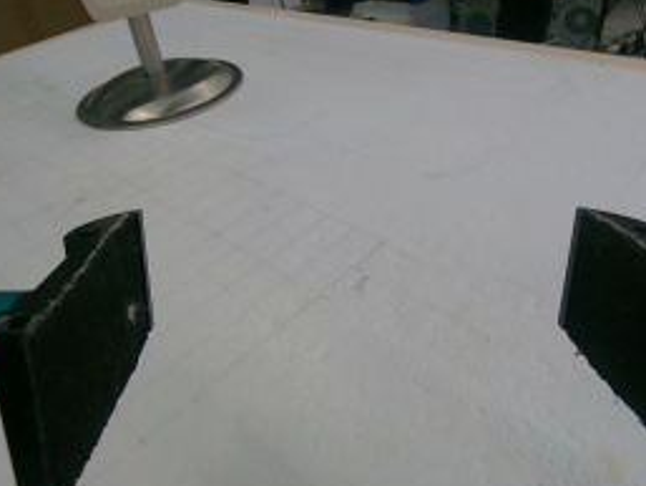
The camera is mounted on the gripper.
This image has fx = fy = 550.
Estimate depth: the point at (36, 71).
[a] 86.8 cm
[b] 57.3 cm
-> b
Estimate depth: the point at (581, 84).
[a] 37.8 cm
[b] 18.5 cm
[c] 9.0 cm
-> a
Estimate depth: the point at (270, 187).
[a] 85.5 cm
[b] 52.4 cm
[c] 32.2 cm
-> c
